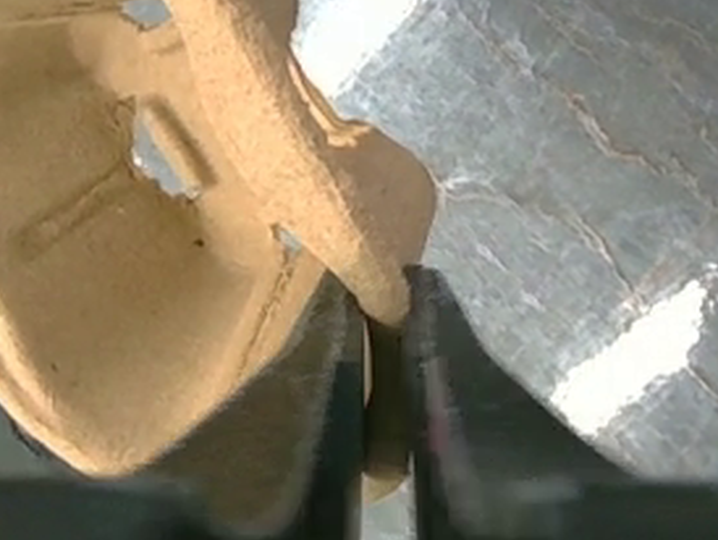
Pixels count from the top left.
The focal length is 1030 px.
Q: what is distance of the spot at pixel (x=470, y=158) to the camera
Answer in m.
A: 0.331 meters
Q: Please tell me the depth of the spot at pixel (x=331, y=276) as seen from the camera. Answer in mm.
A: 137 millimeters
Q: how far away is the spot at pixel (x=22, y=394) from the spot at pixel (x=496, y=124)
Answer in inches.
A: 7.4 inches
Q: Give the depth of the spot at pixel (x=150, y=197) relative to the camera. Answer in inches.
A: 7.6 inches
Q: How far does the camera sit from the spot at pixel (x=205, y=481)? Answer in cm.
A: 7.8 centimeters
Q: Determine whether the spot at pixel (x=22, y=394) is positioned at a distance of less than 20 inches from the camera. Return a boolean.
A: true
